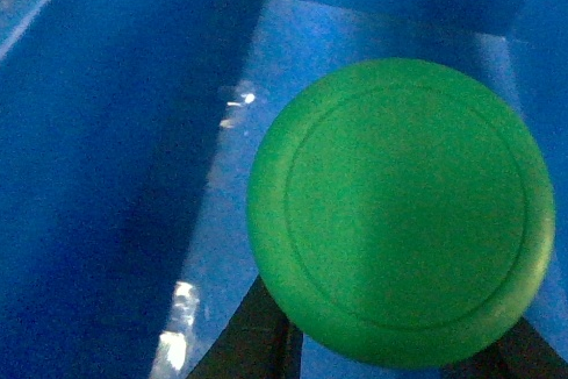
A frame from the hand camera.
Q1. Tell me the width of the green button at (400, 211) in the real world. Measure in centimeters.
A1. 4.3 cm.

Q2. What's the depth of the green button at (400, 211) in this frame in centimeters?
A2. 6.4 cm.

